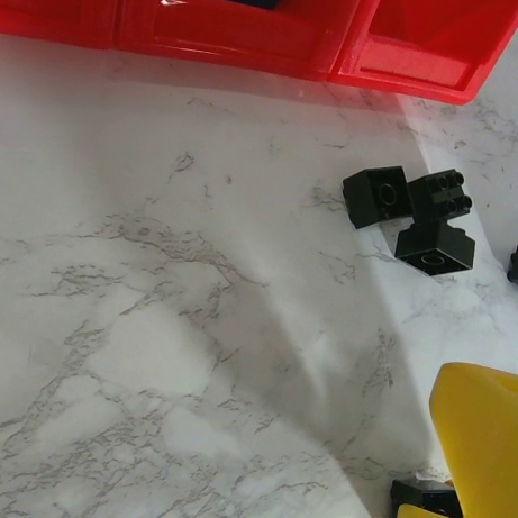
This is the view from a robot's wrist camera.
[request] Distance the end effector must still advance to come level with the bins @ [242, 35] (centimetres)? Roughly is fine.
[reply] About 17 centimetres, forward only.
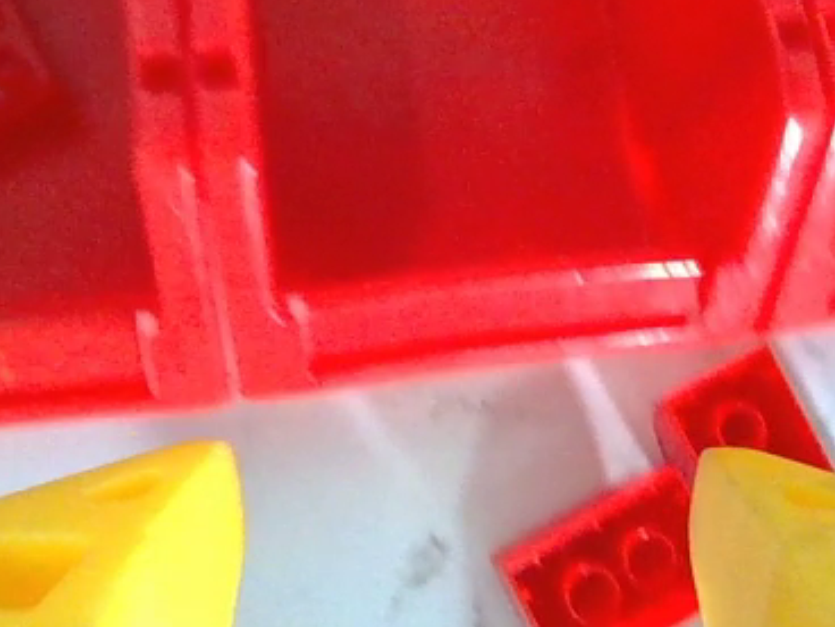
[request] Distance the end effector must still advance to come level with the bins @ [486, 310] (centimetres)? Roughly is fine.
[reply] About 9 centimetres, forward only.
